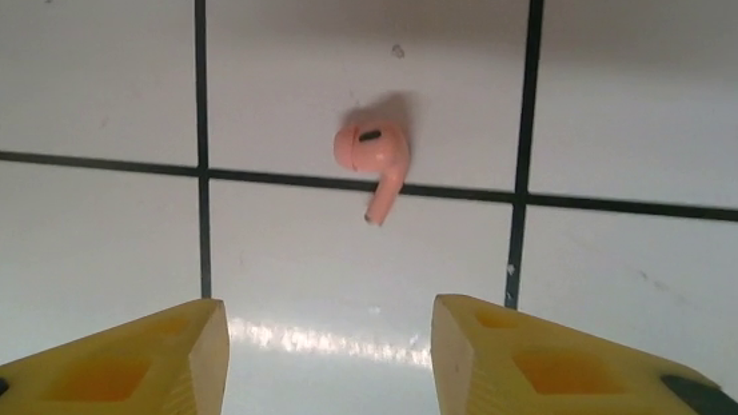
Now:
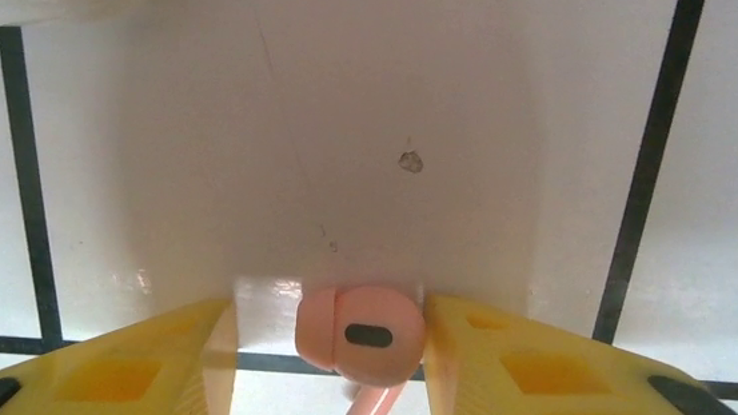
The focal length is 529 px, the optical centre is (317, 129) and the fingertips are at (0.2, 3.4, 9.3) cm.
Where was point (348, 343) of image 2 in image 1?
[361, 142]
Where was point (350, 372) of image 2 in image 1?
[364, 167]
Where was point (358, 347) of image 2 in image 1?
[366, 142]
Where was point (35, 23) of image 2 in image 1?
out of view
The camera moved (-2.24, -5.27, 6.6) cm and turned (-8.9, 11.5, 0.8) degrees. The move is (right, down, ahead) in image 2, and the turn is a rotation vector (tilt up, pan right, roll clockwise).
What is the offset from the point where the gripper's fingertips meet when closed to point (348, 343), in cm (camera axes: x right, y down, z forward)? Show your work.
Same point in image 1: (361, 142)
Lens distortion: small
With the camera's turn undone = (361, 142) rotated by (8.9, -11.5, -0.8) degrees = (254, 59)
Parallax in y = 59 − 343 = -284 px
Pixels from centre = 59 − 129 = -70 px
Depth = (focal length × move down − pixels from centre × move ahead) ÷ parallax = (529 × (-5.27) − (-70) × 6.6) ÷ (-284) = (-2787.83 − (-462)) ÷ (-284) = -2325.83 ÷ (-284) = 8.2 cm
Right of the camera = (x − centre x) × depth ÷ focal length = (348 − 317) × 8.2 ÷ 529 = 0.5 cm
Down from the camera = (y − centre y) × depth ÷ focal length = (343 − 129) × 8.2 ÷ 529 = 3.3 cm
From the fingertips = (right, down, depth) − fingertips = (0.5, 3.3, 8.2) − (0.2, 3.4, 9.3) = (0.3, -0.1, -1.1) cm
Would the fingertips close on that exact spot? yes
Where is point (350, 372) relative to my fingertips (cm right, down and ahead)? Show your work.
Same point in image 1: (364, 167)
Lens distortion: small
With the camera's turn undone = (364, 167) rotated by (8.9, -11.5, -0.8) degrees = (257, 84)
Parallax in y = 84 − 372 = -288 px
Pixels from centre = 84 − 129 = -45 px
Depth = (focal length × move down − pixels from centre × move ahead) ÷ parallax = (529 × (-5.27) − (-45) × 6.6) ÷ (-288) = (-2787.83 − (-297)) ÷ (-288) = -2490.83 ÷ (-288) = 8.6 cm
Right of the camera = (x − centre x) × depth ÷ focal length = (350 − 317) × 8.6 ÷ 529 = 0.5 cm
Down from the camera = (y − centre y) × depth ÷ focal length = (372 − 129) × 8.6 ÷ 529 = 4.0 cm
From the fingertips = (right, down, depth) − fingertips = (0.5, 4.0, 8.6) − (0.2, 3.4, 9.3) = (0.3, 0.6, -0.7) cm
Would the fingertips close on that exact spot? yes
